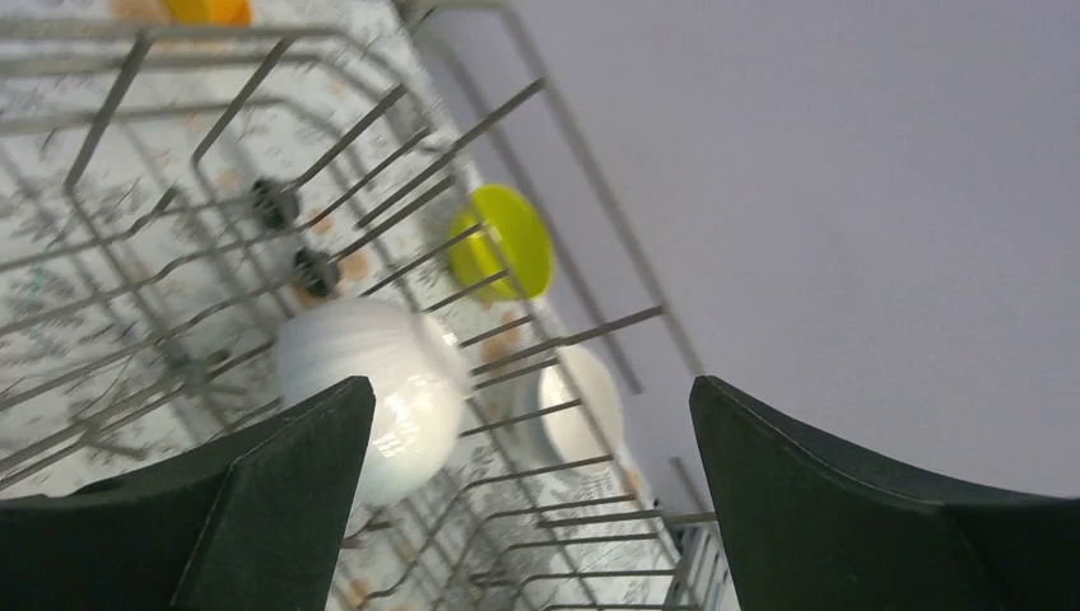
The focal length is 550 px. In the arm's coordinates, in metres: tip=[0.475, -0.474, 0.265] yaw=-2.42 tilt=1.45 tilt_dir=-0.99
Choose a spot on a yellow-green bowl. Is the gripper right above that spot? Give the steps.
Yellow-green bowl: pixel (515, 225)
Where the gripper would land: (180, 491)
Gap right in the image ≈ 0.211 m
Gap up in the image ≈ 0.286 m
Image right, in the arm's axes = (cos(yaw), sin(yaw)) = (cos(-2.42), sin(-2.42)) = (-0.751, -0.661)
Image up, in the arm's axes = (-sin(yaw), cos(yaw)) = (0.661, -0.751)
Move = gap right × image right + gap up × image up = 0.211 × (-0.751, -0.661) + 0.286 × (0.661, -0.751) = (0.031, -0.354) m
New position = tip + move = (0.475, -0.474) + (0.031, -0.354) = (0.506, -0.828) m
Length of the move = √(0.031² + (-0.354)²) = 0.355 m
Lined up (within 0.02 m)? 0.355 ≥ 0.02, so no
